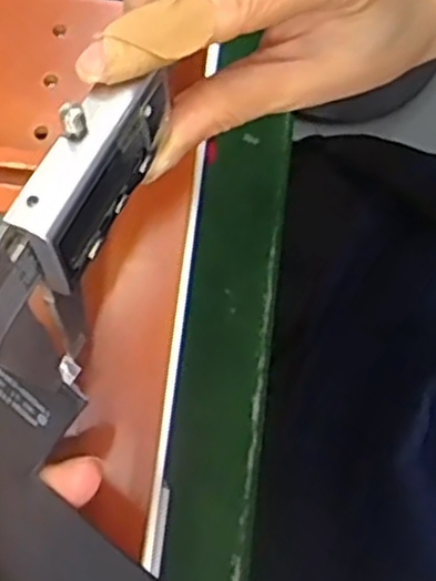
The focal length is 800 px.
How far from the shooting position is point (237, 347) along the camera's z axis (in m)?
0.391

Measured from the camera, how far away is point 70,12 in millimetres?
282

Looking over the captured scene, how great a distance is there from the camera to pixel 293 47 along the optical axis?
0.235 meters

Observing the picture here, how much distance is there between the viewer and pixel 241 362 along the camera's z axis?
1.286 feet

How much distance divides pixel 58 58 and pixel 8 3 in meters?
0.029

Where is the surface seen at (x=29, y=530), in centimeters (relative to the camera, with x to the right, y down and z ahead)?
(-5.2, 6.4, 23.1)

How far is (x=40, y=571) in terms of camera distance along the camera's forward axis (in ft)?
0.758

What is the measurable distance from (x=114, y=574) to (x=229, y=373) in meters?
0.163

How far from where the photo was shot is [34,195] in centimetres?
18.3

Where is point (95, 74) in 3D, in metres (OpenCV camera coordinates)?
(-0.030, -0.054, 0.194)

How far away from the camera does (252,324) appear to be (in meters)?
0.393

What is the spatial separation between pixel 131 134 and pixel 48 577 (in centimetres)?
12.2

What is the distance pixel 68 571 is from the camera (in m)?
0.233

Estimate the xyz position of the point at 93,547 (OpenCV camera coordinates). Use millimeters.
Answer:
(-35, 69, 236)

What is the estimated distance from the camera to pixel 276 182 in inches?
15.97
